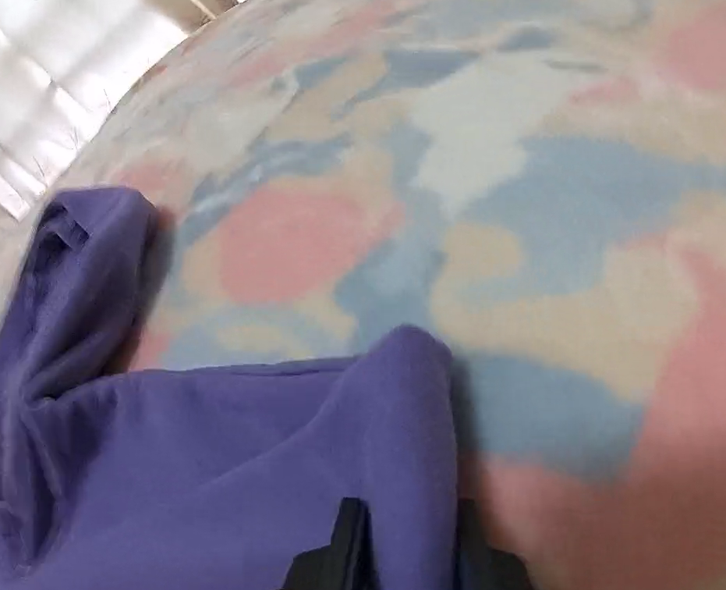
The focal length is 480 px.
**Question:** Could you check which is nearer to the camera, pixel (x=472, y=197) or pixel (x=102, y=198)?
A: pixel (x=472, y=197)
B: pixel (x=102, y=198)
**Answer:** A

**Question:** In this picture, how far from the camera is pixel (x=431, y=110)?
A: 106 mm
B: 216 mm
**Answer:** B

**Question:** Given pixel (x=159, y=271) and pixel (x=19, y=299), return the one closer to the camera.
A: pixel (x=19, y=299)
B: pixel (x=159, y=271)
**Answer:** B

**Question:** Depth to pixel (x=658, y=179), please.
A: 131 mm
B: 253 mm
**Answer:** A

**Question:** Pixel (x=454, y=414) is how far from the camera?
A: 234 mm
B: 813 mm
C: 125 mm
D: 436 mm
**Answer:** C

